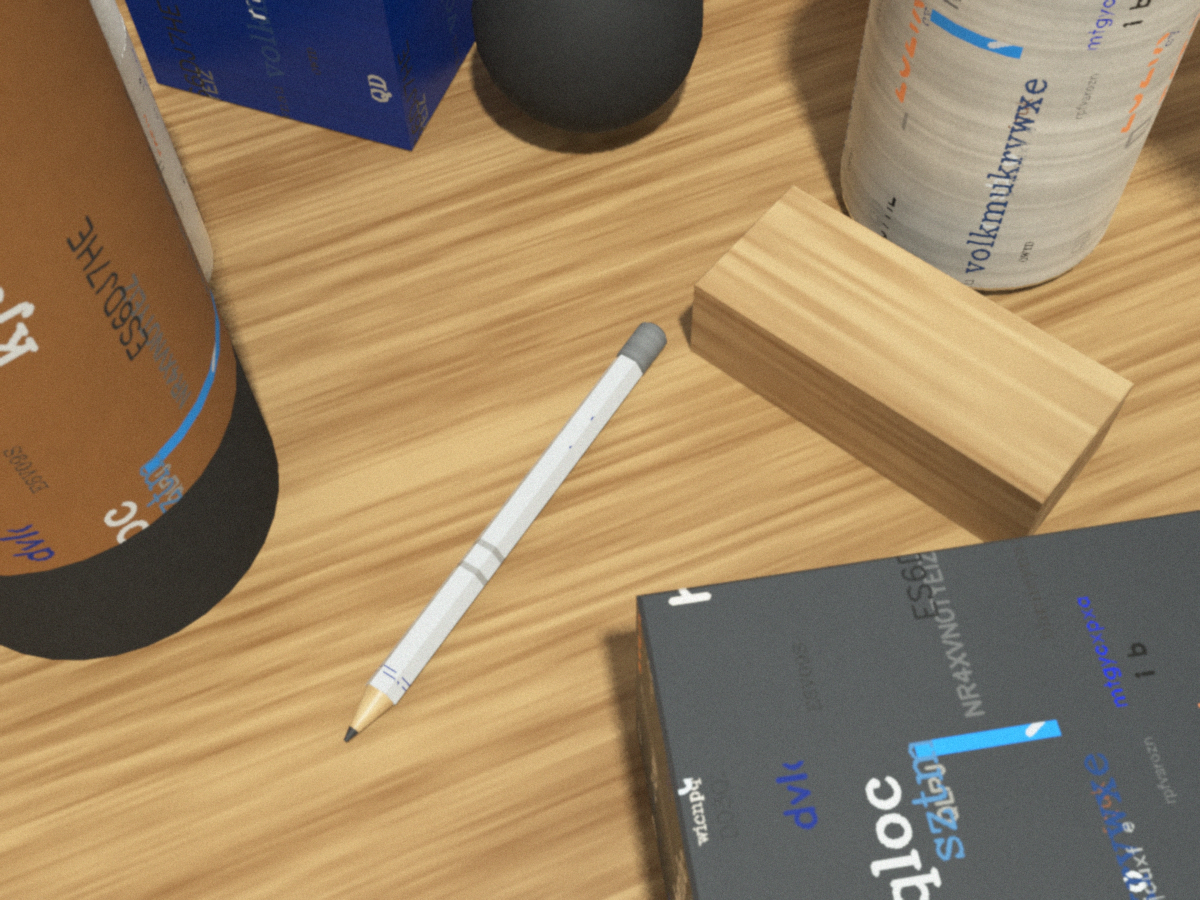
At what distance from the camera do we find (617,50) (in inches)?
12.80

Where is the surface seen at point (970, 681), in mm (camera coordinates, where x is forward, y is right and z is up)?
(221, 58, -36)

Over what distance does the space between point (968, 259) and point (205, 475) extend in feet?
0.573

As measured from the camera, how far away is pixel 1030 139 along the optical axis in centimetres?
29.0

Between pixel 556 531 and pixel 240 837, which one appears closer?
pixel 240 837

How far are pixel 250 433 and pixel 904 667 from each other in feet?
0.465

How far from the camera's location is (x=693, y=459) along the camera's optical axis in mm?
315

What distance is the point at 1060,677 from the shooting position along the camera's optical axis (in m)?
0.221

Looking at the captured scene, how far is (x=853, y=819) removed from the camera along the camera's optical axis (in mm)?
210

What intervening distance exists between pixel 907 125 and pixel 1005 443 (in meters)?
0.072

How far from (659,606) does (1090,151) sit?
14.3cm

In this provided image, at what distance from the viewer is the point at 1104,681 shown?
0.221 meters

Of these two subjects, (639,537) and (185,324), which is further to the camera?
(639,537)

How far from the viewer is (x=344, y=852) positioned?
0.272 meters

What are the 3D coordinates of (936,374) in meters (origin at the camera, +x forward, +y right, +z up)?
(0.295, 0.070, 0.016)

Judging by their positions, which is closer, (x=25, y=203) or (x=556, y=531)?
(x=25, y=203)

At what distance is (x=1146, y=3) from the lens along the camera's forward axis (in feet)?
0.856

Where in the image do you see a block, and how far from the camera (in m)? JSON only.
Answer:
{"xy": [904, 367], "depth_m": 0.296}
